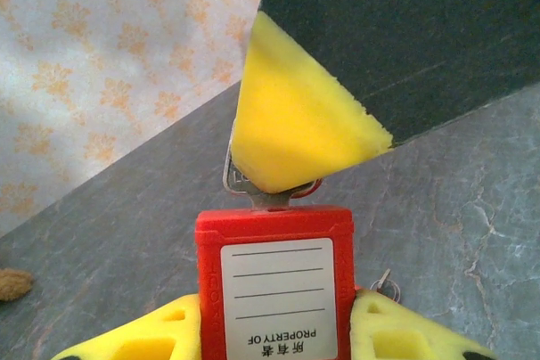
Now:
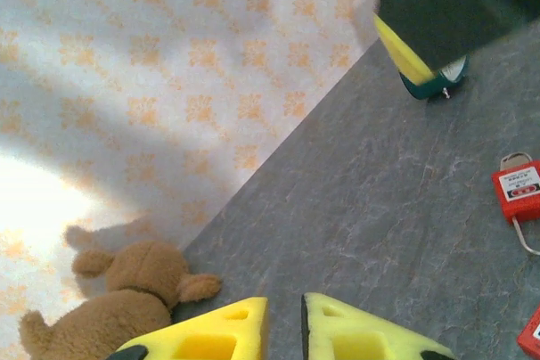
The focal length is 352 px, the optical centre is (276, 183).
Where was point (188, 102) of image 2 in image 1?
[39, 68]
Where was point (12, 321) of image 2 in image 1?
out of view
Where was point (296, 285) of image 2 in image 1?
[126, 287]
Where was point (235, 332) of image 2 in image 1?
on the gripper
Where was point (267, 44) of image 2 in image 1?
[150, 35]
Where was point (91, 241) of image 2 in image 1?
out of view
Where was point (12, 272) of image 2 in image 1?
out of view
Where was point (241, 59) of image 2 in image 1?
[116, 41]
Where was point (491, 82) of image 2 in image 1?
hidden
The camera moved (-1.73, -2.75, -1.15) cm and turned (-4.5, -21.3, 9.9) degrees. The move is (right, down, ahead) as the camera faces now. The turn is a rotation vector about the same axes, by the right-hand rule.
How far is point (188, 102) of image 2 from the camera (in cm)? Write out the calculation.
Match in image 1: (39, 68)
Lens distortion: small
With the camera's turn undone = (39, 68) rotated by (4.5, 21.3, -9.9) degrees = (178, 84)
Disparity in y = 84 - 102 = -18 px
Pixels from centre = 84 - 183 = -99 px
Depth = (focal length × move down - pixels from centre × move ahead) / disparity = (352 × (-2.75) - (-99) × (-1.15)) / (-18) = (-968 - 113.85) / (-18) = -1081.85 / (-18) = 60.1 cm
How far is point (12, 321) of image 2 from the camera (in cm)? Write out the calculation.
Match in image 1: out of view, so can't triangulate
Depth by eye ≈ 54.7 cm
